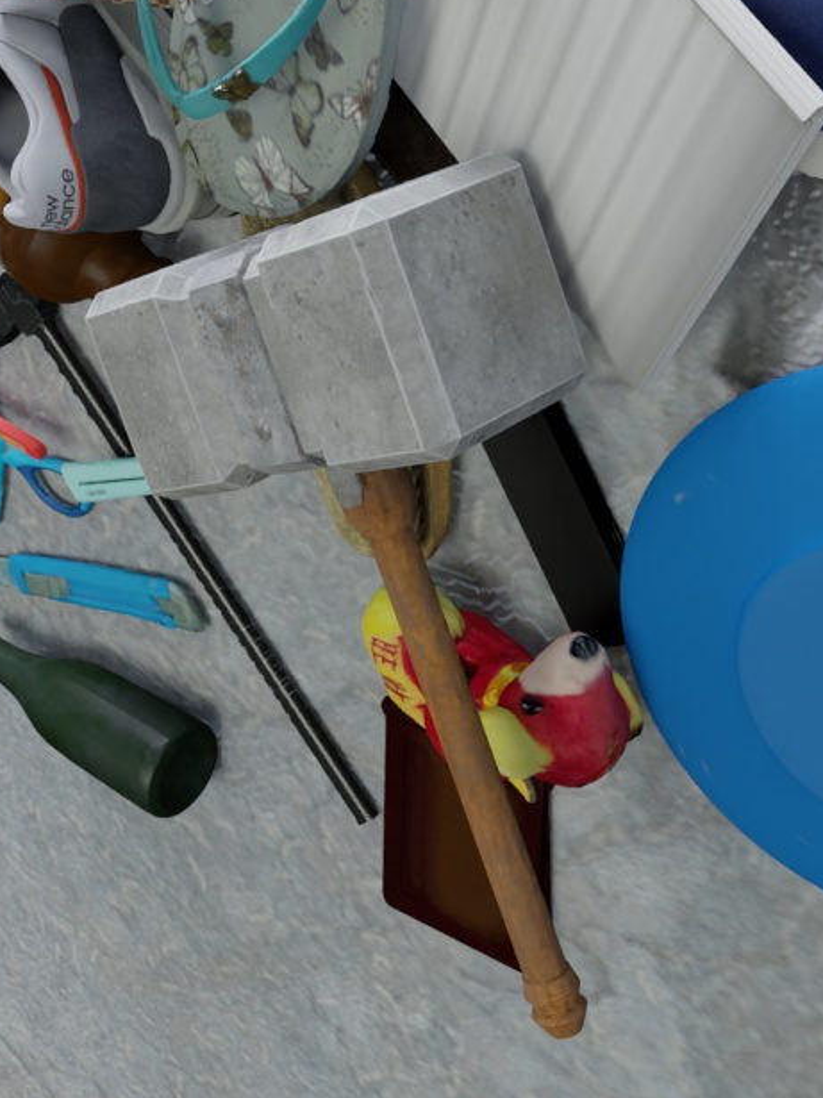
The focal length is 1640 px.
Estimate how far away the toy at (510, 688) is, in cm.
67.6
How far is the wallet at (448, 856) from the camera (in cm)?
75.5
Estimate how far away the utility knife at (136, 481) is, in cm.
76.8
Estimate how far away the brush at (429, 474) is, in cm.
66.4
